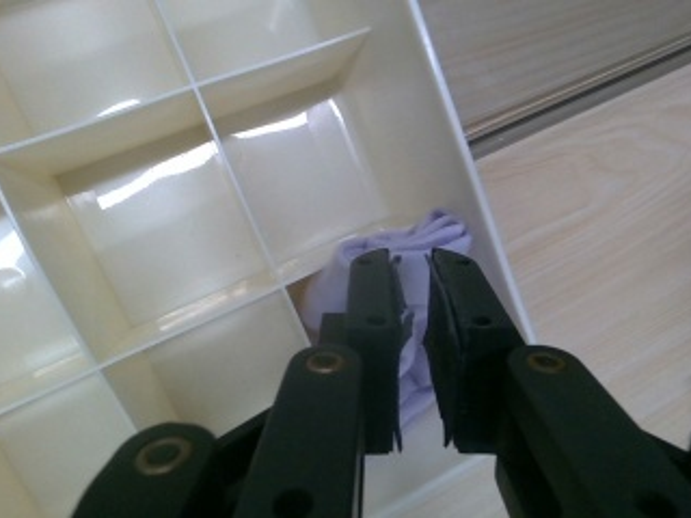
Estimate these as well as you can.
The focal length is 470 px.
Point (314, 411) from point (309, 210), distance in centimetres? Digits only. 13.9
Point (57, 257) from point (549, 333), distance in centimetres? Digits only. 21.0
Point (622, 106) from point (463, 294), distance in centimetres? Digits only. 20.2
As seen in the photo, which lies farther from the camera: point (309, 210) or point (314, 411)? point (309, 210)
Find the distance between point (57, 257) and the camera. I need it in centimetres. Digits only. 14.2
